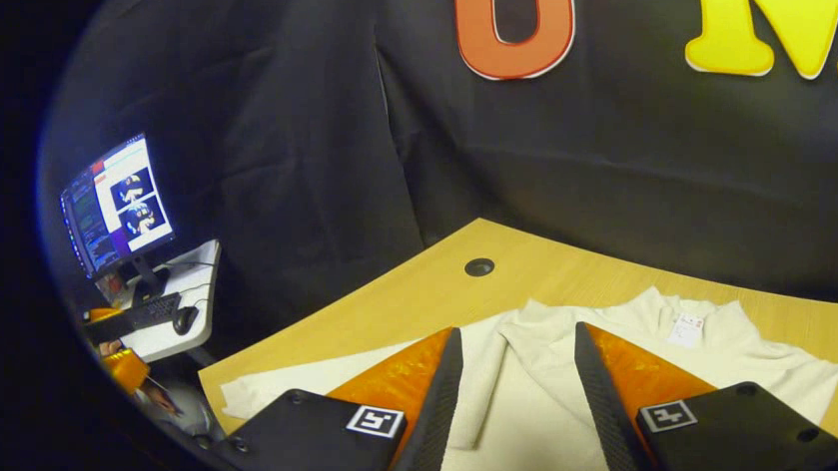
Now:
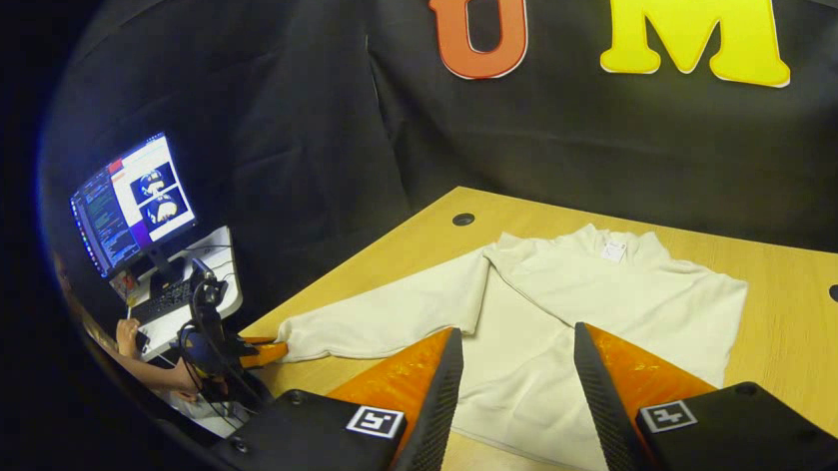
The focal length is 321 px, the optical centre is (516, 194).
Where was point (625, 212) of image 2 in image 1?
[697, 269]
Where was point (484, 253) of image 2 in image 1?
[501, 329]
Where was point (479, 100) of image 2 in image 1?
[508, 109]
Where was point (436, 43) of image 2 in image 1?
[455, 34]
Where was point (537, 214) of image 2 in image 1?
[578, 266]
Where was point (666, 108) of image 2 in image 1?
[767, 129]
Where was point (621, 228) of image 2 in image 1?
[694, 293]
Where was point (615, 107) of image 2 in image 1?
[694, 125]
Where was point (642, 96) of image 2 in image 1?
[735, 111]
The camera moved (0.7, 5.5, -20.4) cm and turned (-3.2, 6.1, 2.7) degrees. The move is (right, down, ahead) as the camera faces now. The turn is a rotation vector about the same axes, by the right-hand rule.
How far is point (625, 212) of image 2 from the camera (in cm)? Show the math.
In image 1: (697, 269)
Lens distortion: too large to triangulate
Estimated depth ≈ 69.3 cm
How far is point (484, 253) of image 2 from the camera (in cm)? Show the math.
In image 1: (501, 329)
Lens distortion: too large to triangulate
Estimated depth ≈ 61.9 cm
